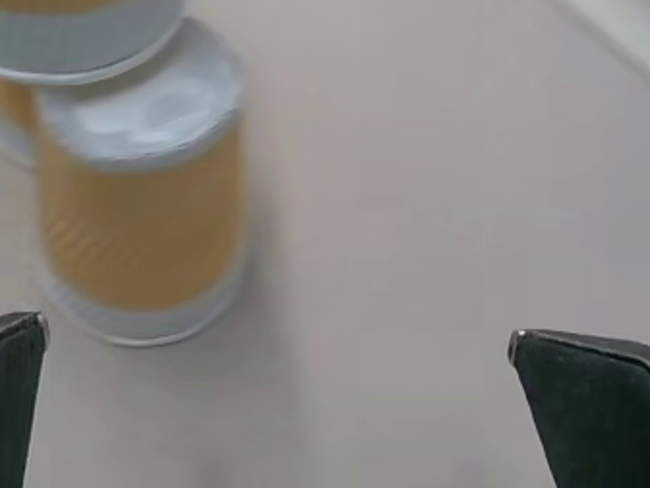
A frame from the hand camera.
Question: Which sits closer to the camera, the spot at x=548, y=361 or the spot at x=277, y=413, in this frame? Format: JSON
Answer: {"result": "spot at x=548, y=361"}

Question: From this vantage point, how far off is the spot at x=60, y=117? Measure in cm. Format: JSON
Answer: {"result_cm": 18.0}

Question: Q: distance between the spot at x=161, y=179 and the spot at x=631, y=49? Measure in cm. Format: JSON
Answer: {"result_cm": 25.9}

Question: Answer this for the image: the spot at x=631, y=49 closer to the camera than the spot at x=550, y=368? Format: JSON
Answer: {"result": false}

